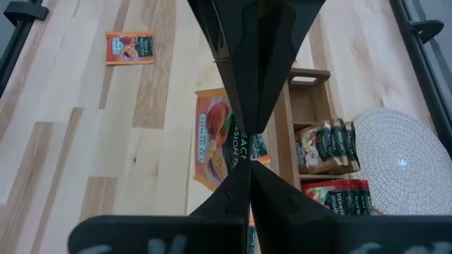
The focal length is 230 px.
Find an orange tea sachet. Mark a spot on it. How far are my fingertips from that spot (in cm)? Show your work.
Where the fingertips would meet: pixel (248, 167), depth ≈ 10.9 cm
Orange tea sachet: pixel (129, 44), depth ≈ 38.6 cm
Forward = object depth − fingertip depth = 38.6 − 10.9 = 27.7 cm
Right of the fingertips ≈ -17.5 cm
Down from the fingertips ≈ -16.1 cm
Total distance = √(forward² + right² + down²) = √(27.7² + (-17.5)² + (-16.1)²) = 36.5 cm
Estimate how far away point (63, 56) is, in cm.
36.3
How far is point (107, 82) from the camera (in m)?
0.358
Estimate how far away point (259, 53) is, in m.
0.096
